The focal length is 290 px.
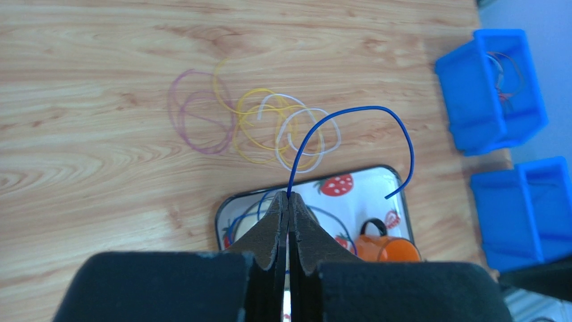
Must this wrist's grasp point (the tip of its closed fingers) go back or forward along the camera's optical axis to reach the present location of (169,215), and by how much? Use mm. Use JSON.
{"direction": "forward", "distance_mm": 264}

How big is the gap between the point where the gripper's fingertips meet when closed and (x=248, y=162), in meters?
0.325

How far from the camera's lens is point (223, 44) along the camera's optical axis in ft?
1.555

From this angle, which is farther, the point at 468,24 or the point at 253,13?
the point at 468,24

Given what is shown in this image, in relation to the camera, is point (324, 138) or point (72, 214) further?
point (324, 138)

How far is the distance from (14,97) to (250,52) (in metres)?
0.326

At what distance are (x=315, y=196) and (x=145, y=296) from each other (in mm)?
474

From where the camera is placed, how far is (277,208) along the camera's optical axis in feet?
0.385

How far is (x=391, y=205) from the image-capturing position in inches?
21.84

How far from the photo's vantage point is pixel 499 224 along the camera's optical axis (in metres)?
0.599

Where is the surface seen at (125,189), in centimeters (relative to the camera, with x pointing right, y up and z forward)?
(-22.6, -3.6, 39.7)

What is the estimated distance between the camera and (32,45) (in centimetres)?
37.7

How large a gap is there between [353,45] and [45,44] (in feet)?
1.632

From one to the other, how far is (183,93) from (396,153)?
16.11 inches

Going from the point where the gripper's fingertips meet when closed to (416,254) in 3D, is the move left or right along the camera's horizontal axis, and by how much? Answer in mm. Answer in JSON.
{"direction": "right", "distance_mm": 200}

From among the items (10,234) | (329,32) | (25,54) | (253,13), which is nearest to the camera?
(10,234)

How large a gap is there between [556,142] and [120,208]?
91.7 centimetres

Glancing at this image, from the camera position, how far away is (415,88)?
622 millimetres

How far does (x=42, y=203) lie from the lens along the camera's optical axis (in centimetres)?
36.1

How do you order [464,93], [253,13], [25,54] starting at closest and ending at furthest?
[25,54] < [253,13] < [464,93]

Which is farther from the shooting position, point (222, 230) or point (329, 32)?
point (329, 32)

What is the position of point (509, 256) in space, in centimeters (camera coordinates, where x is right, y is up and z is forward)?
(44.6, -19.0, 58.4)

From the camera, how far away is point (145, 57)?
42.7cm

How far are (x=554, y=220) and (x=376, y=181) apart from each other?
0.425 m

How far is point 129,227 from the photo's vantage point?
0.393m

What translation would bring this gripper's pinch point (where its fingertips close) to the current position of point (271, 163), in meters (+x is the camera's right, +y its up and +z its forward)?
(-0.029, 0.019, 0.331)

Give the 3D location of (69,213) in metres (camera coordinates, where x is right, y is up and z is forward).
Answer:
(-0.284, -0.065, 0.370)
